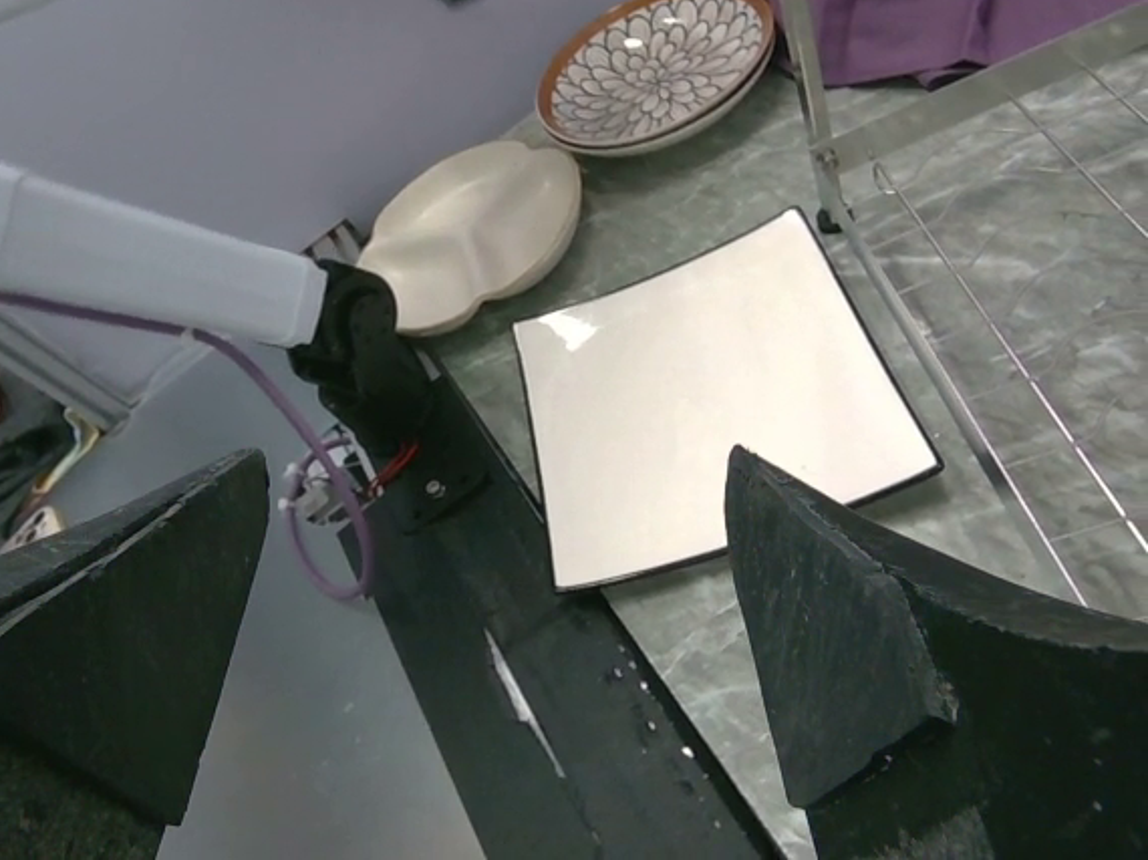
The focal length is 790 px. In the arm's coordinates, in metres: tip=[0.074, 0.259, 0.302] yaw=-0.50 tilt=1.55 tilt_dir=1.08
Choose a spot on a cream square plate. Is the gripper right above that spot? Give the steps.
Cream square plate: pixel (742, 345)
Spot straight below the gripper: (805, 782)
Error right in the picture ≈ 0.016 m, ignoring height (the point only appears left of the landing spot because of the viewpoint)
Error up in the picture ≈ 0.244 m
Picture right, in the arm's axes = (cos(yaw), sin(yaw)) = (cos(-0.50), sin(-0.50)) = (0.878, -0.479)
Picture up, in the arm's axes = (-sin(yaw), cos(yaw)) = (0.479, 0.878)
Move = error right * picture right + error up * picture up = 0.016 * (0.878, -0.479) + 0.244 * (0.479, 0.878) = (0.131, 0.207) m
New position = tip + move = (0.074, 0.259) + (0.131, 0.207) = (0.205, 0.466) m
Length of the move = sqrt(0.131^2 + 0.207^2) = 0.245 m
Lined up (within 0.02 m)? 0.245 >= 0.02, so no
